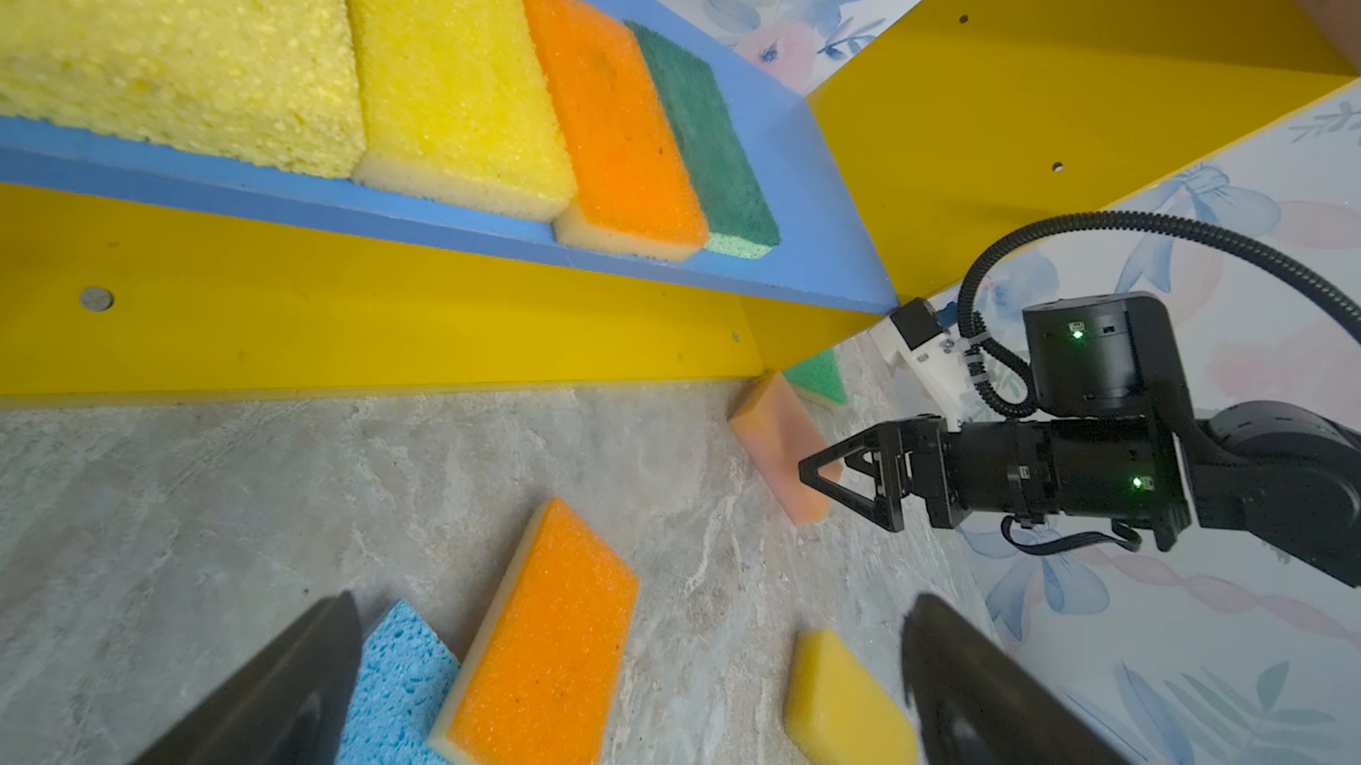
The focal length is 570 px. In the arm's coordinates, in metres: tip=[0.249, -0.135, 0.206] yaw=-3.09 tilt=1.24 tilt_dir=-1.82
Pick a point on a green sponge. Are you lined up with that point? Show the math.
Green sponge: pixel (684, 82)
Where the gripper would land, going straight down: (285, 715)
Offset right in the picture ≈ 0.067 m
Offset up in the picture ≈ 0.252 m
Picture right, in the arm's axes = (cos(yaw), sin(yaw)) = (cos(-3.09), sin(-3.09)) = (-0.999, -0.052)
Picture up, in the arm's axes = (-sin(yaw), cos(yaw)) = (0.052, -0.999)
Move = offset right × picture right + offset up × picture up = 0.067 × (-0.999, -0.052) + 0.252 × (0.052, -0.999) = (-0.054, -0.255) m
New position = tip + move = (0.249, -0.135) + (-0.054, -0.255) = (0.195, -0.390) m
Length of the move = √((-0.054)² + (-0.255)²) = 0.261 m
Lined up (within 0.02 m)? 0.261 ≥ 0.02, so no
